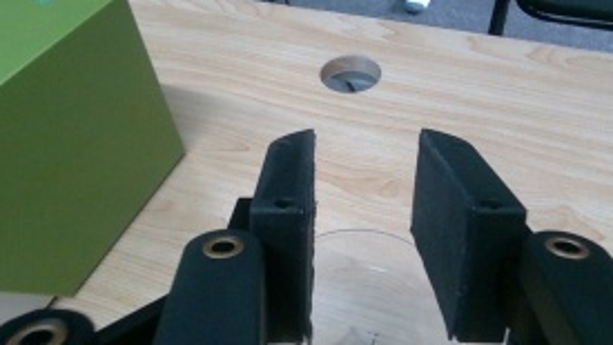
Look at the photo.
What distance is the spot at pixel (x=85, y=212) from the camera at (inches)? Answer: Roughly 11 in from the viewpoint.
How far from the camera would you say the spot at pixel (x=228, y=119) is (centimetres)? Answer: About 37 cm from the camera.
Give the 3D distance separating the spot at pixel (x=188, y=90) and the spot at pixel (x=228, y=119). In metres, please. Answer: About 0.05 m, straight-line.
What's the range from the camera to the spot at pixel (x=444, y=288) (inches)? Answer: Estimated at 3 in.
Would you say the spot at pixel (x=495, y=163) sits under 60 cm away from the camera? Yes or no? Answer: yes
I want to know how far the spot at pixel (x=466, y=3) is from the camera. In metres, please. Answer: 1.53 m from the camera.
